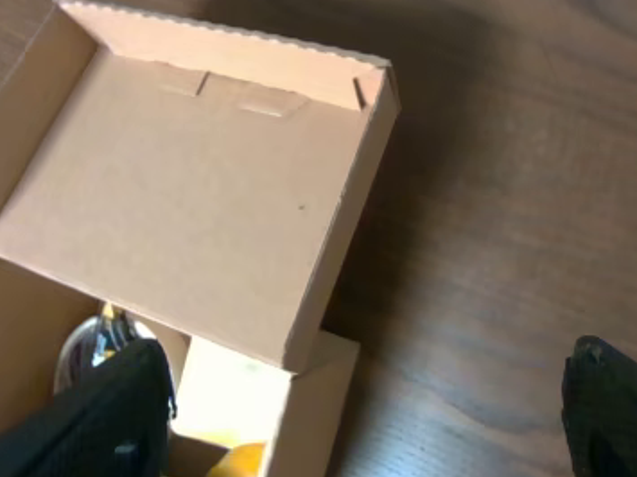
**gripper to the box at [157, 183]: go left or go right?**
Left

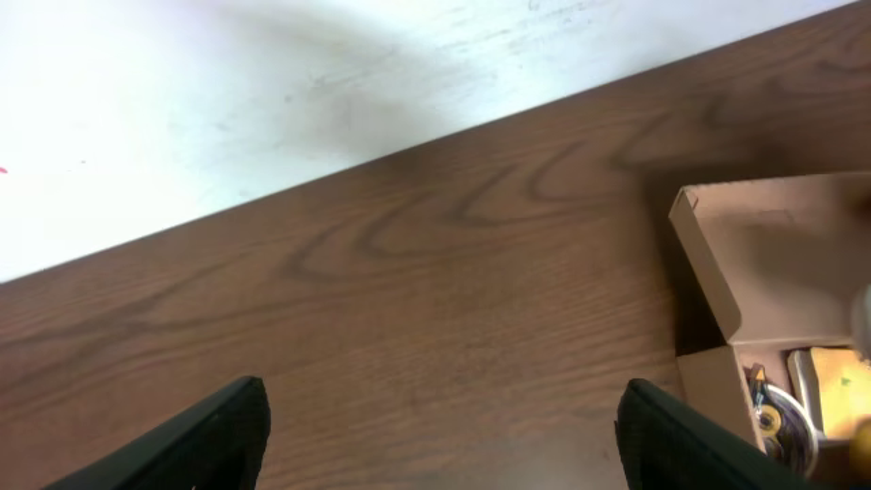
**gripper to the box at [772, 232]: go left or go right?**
Right

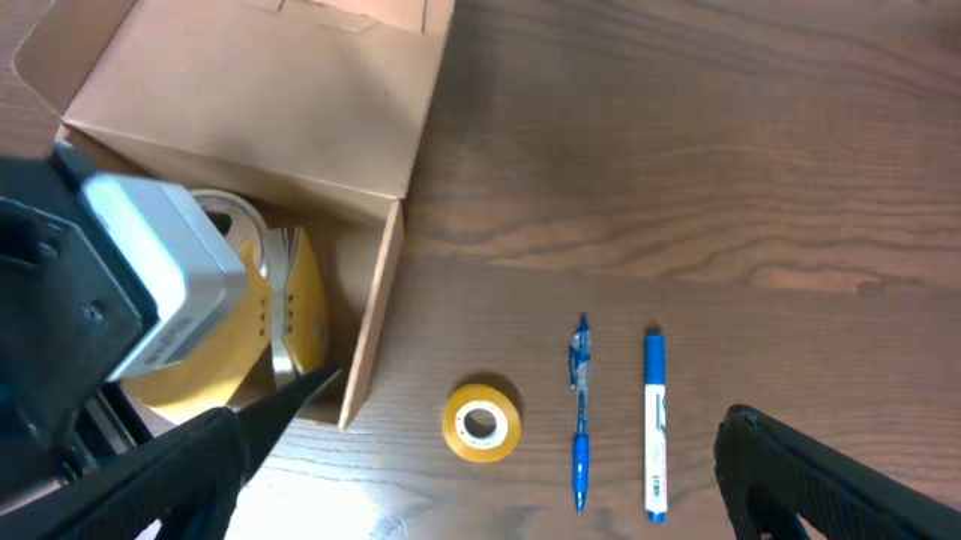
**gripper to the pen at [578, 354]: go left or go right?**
Right

